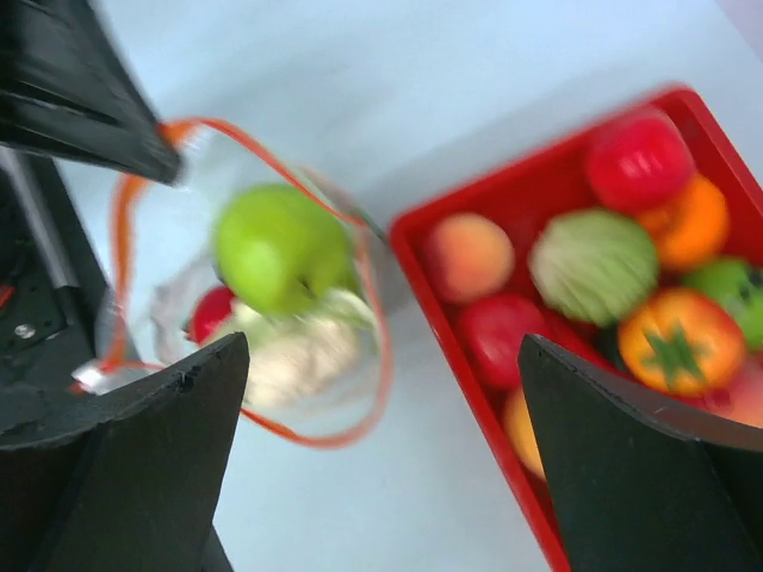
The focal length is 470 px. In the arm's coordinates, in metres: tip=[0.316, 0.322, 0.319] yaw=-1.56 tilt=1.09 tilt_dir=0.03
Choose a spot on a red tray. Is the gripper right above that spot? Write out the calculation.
Red tray: pixel (544, 185)
Going straight down, the gripper lands at: (401, 369)
Error right in the picture ~ 0.137 m
Error up in the picture ~ 0.169 m
Picture right, in the arm's axes = (cos(yaw), sin(yaw)) = (cos(-1.56), sin(-1.56)) = (0.011, -1.000)
Picture up, in the arm's axes = (-sin(yaw), cos(yaw)) = (1.000, 0.011)
Move = error right * picture right + error up * picture up = 0.137 * (0.011, -1.000) + 0.169 * (1.000, 0.011) = (0.171, -0.135) m
New position = tip + move = (0.316, 0.322) + (0.171, -0.135) = (0.487, 0.187) m
Length of the move = sqrt(0.171**2 + (-0.135)**2) = 0.218 m
Lined up (within 0.02 m)? 0.218 >= 0.02, so no
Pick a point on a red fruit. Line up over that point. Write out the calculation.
Red fruit: pixel (639, 163)
Going straight down, the gripper lands at: (401, 369)
Error right in the picture ~ 0.183 m
Error up in the picture ~ 0.147 m
Picture right, in the arm's axes = (cos(yaw), sin(yaw)) = (cos(-1.56), sin(-1.56)) = (0.011, -1.000)
Picture up, in the arm's axes = (-sin(yaw), cos(yaw)) = (1.000, 0.011)
Move = error right * picture right + error up * picture up = 0.183 * (0.011, -1.000) + 0.147 * (1.000, 0.011) = (0.149, -0.181) m
New position = tip + move = (0.316, 0.322) + (0.149, -0.181) = (0.465, 0.141) m
Length of the move = sqrt(0.149**2 + (-0.181)**2) = 0.234 m
Already lined up (within 0.02 m)? 0.234 >= 0.02, so no
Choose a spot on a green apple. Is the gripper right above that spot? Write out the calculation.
Green apple: pixel (281, 249)
Going straight down, the gripper lands at: (401, 369)
Error right in the picture ~ -0.061 m
Error up in the picture ~ 0.060 m
Picture right, in the arm's axes = (cos(yaw), sin(yaw)) = (cos(-1.56), sin(-1.56)) = (0.011, -1.000)
Picture up, in the arm's axes = (-sin(yaw), cos(yaw)) = (1.000, 0.011)
Move = error right * picture right + error up * picture up = -0.061 * (0.011, -1.000) + 0.060 * (1.000, 0.011) = (0.059, 0.062) m
New position = tip + move = (0.316, 0.322) + (0.059, 0.062) = (0.375, 0.384) m
Length of the move = sqrt(0.059**2 + 0.062**2) = 0.086 m
Lined up (within 0.02 m)? 0.086 >= 0.02, so no
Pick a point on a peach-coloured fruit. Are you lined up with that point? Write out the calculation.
Peach-coloured fruit: pixel (470, 250)
Going straight down, the gripper lands at: (401, 369)
Error right in the picture ~ 0.059 m
Error up in the picture ~ 0.092 m
Picture right, in the arm's axes = (cos(yaw), sin(yaw)) = (cos(-1.56), sin(-1.56)) = (0.011, -1.000)
Picture up, in the arm's axes = (-sin(yaw), cos(yaw)) = (1.000, 0.011)
Move = error right * picture right + error up * picture up = 0.059 * (0.011, -1.000) + 0.092 * (1.000, 0.011) = (0.093, -0.058) m
New position = tip + move = (0.316, 0.322) + (0.093, -0.058) = (0.409, 0.264) m
Length of the move = sqrt(0.093**2 + (-0.058)**2) = 0.110 m
Lined up (within 0.02 m)? 0.110 >= 0.02, so no
